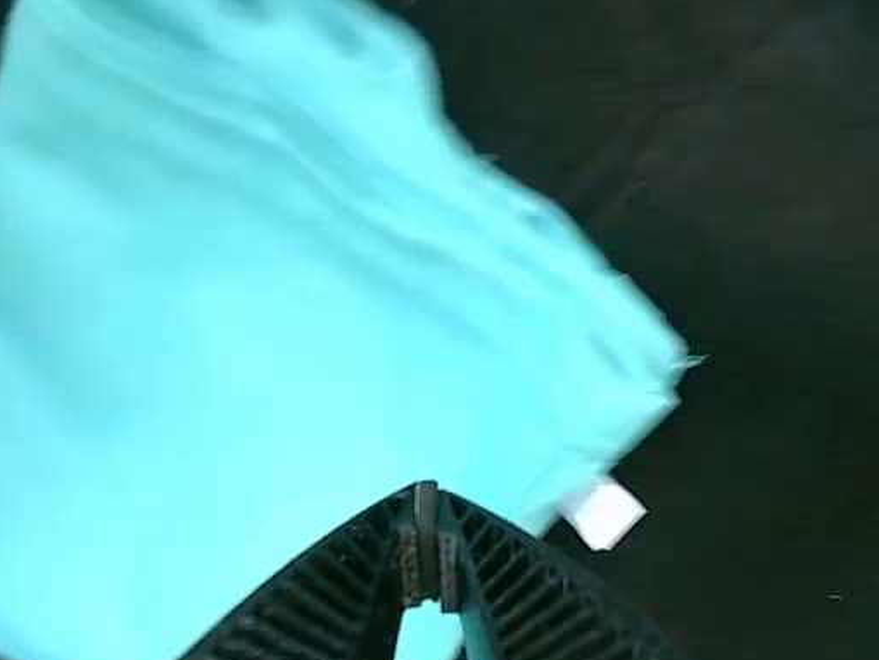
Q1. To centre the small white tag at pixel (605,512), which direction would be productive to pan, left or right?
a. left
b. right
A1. b

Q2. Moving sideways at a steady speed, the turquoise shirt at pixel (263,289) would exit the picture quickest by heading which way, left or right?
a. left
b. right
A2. a

